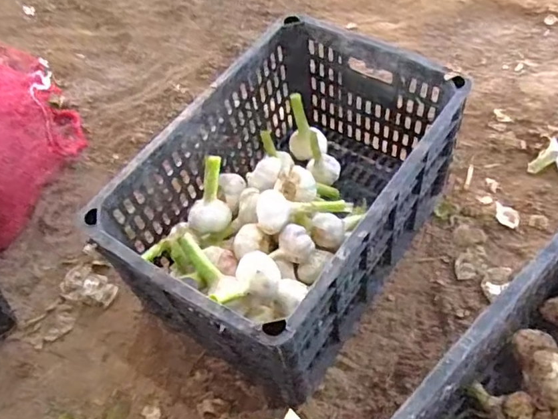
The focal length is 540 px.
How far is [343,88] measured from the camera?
841 millimetres

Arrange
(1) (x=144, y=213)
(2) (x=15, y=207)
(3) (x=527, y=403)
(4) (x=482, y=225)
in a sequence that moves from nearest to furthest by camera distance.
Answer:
(3) (x=527, y=403) → (1) (x=144, y=213) → (4) (x=482, y=225) → (2) (x=15, y=207)

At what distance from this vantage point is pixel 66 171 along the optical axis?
986 millimetres

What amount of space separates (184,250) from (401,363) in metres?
0.32

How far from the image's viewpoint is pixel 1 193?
88.8 centimetres

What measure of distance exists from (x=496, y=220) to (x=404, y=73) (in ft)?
0.91

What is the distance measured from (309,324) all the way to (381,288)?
0.23 meters

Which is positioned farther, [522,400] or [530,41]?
[530,41]

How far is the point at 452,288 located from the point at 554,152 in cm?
31.6

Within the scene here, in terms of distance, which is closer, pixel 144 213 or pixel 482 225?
pixel 144 213

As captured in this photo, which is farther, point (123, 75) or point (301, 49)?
point (123, 75)

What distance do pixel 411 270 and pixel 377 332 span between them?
111 mm

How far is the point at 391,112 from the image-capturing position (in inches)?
32.12

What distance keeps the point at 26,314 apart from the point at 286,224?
0.42 meters

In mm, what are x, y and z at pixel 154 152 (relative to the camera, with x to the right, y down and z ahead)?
(-156, -71, 687)

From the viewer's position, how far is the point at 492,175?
882mm

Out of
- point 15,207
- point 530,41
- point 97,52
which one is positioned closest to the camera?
point 15,207

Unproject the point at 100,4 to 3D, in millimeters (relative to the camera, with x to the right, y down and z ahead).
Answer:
(-415, -476, 1303)

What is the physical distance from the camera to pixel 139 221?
708 millimetres

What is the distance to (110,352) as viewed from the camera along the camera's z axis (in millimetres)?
784

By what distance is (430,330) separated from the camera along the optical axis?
0.74 meters

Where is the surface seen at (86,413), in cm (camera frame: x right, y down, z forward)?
(-26.2, 27.8, 73.2)

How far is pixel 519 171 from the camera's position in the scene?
2.900ft
